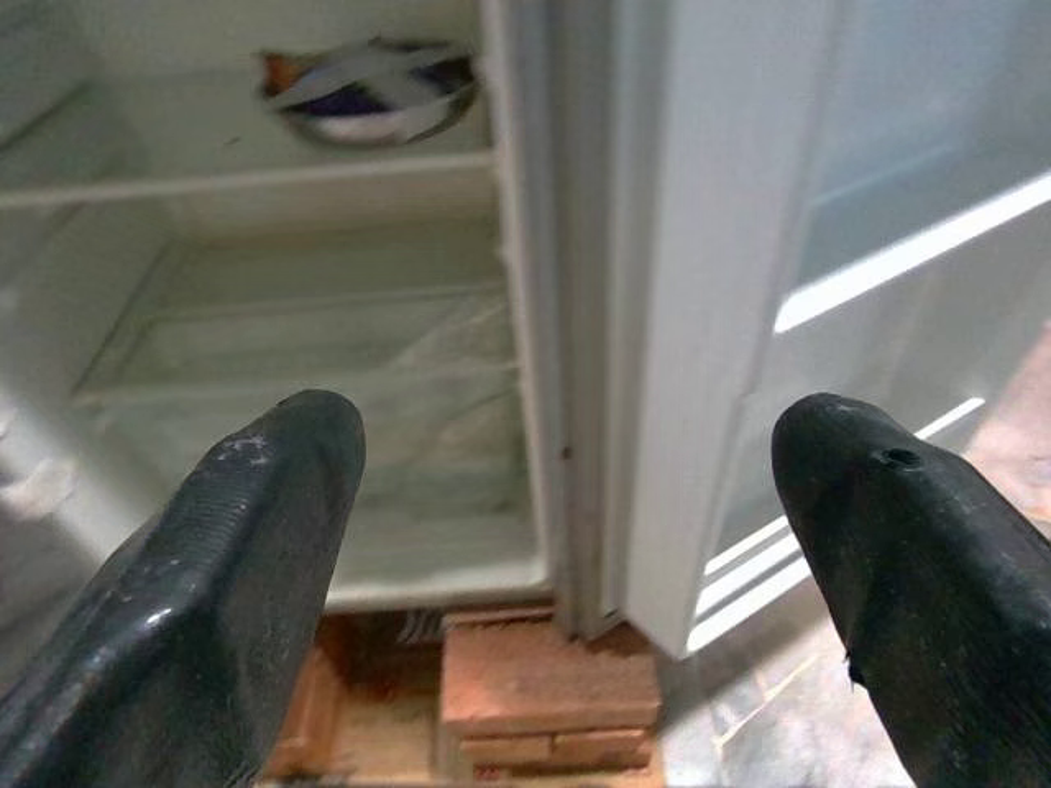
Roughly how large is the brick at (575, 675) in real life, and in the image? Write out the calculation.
Physical size ≈ 20.7 cm
Opposite edges: (442, 683), (655, 671)
Apparent size = sqrt((655 - 442)^2 + (683 - 671)^2) = 213 px
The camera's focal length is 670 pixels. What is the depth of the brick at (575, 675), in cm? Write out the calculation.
Depth = focal length * physical size / apparent size = 670 * 20.7 / 213 = 65.1 cm
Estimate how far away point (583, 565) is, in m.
0.546
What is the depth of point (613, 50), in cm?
26.3
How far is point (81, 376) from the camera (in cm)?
56.4
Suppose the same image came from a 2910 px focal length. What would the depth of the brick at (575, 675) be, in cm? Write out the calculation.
Depth = focal length * physical size / apparent size = 2910 * 20.7 / 213 = 282.8 cm
